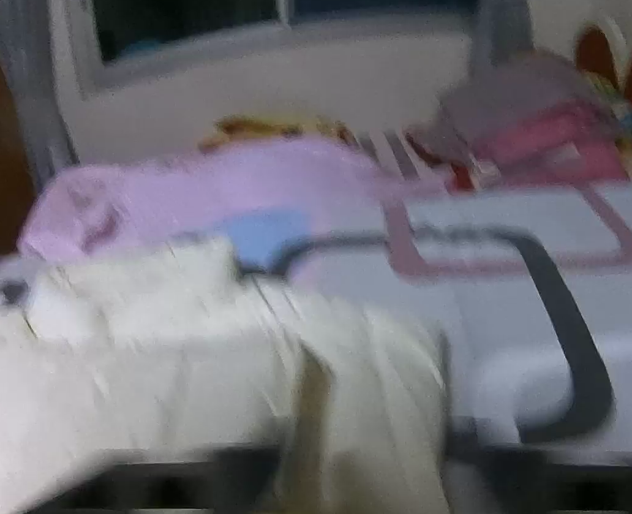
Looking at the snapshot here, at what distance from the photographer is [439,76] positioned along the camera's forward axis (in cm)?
165.6

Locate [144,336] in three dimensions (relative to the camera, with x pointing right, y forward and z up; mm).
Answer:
(-131, 323, -56)

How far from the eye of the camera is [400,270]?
1.270 ft

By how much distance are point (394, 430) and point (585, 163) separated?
1.113 metres

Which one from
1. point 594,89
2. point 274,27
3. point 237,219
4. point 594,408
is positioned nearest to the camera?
point 594,408

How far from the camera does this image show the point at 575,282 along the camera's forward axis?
1.089ft

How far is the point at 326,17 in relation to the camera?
63.51 inches

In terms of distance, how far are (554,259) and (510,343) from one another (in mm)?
125

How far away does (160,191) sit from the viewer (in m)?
0.721

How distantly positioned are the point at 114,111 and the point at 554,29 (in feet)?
5.932

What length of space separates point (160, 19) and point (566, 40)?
1.621 m

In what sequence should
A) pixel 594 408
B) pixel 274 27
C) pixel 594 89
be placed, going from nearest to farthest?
pixel 594 408 → pixel 594 89 → pixel 274 27

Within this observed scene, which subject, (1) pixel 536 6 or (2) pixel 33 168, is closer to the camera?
(1) pixel 536 6

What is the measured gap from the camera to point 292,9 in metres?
1.604

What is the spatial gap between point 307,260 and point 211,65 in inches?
60.14

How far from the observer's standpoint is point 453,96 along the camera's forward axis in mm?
1467

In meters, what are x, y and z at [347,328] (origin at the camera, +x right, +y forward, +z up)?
(0.018, 0.263, -0.041)

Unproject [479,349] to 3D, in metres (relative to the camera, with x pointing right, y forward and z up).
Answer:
(0.111, 0.290, -0.062)

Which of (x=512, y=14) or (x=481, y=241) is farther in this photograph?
(x=512, y=14)

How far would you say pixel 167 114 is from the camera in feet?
5.730

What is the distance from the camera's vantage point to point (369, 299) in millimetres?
359

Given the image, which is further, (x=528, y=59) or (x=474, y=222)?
(x=528, y=59)

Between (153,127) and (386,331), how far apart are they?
1.773m
